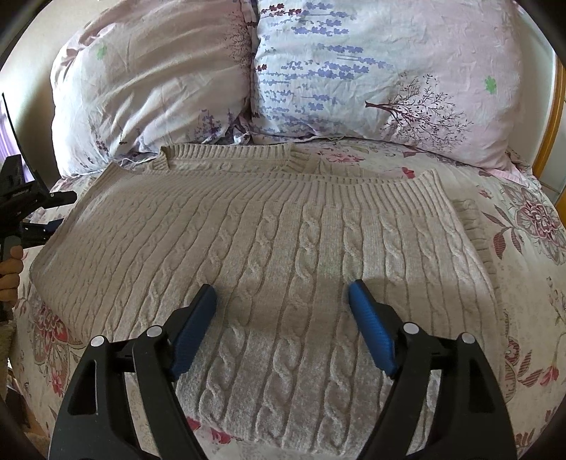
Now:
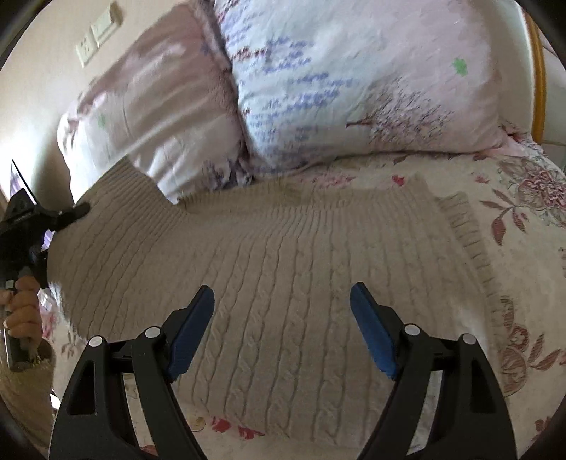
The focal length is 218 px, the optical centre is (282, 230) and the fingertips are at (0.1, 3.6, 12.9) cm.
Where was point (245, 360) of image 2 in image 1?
[228, 347]
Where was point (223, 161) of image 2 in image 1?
[223, 114]
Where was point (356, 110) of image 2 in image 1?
[380, 93]
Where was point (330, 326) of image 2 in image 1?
[339, 316]
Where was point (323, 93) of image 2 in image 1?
[351, 67]
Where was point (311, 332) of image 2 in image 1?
[316, 320]
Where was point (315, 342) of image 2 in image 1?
[320, 334]
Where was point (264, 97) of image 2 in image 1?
[286, 56]
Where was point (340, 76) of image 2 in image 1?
[373, 56]
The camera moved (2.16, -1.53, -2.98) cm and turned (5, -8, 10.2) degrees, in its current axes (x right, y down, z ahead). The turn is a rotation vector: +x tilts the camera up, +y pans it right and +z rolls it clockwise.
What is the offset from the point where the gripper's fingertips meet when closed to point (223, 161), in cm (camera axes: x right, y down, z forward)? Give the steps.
Same point in image 1: (223, 114)
Lens distortion: too large to triangulate
Depth by eye ≈ 29.4 cm
Right of the camera ≈ -8.5 cm
Down from the camera ≈ -9.9 cm
Offset = (right, down, depth) − fingertips = (-8.5, -9.9, 29.4) − (0.1, 3.6, 12.9) = (-8.6, -13.5, 16.5) cm
Is that point where the fingertips would close? no
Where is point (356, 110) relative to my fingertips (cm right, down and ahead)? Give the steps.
Same point in image 1: (380, 93)
Lens distortion: too large to triangulate
Depth by eye ≈ 21.8 cm
Right of the camera ≈ 8.7 cm
Down from the camera ≈ -14.1 cm
Offset = (right, down, depth) − fingertips = (8.7, -14.1, 21.8) − (0.1, 3.6, 12.9) = (8.6, -17.7, 8.9) cm
Is that point where the fingertips would close? no
